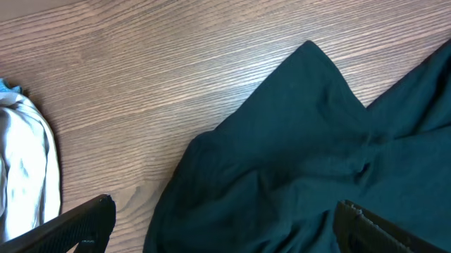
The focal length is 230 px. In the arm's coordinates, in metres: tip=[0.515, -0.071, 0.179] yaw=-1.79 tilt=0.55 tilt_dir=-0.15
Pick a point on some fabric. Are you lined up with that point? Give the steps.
Fabric: at (307, 150)
Going straight down, the gripper lands at: (231, 169)
Gap right in the image ≈ 0.091 m
Gap up in the image ≈ 0.022 m
Image right, in the arm's axes = (cos(yaw), sin(yaw)) = (cos(-1.79), sin(-1.79)) = (-0.217, -0.976)
Image up, in the arm's axes = (-sin(yaw), cos(yaw)) = (0.976, -0.217)
Move = gap right × image right + gap up × image up = 0.091 × (-0.217, -0.976) + 0.022 × (0.976, -0.217) = (0.002, -0.094) m
Target = tip + move = (0.515, -0.071) + (0.002, -0.094) = (0.517, -0.165) m
Distance to move = √(0.002² + (-0.094)²) = 0.094 m
Lined up (within 0.02 m)? 0.094 ≥ 0.02, so no
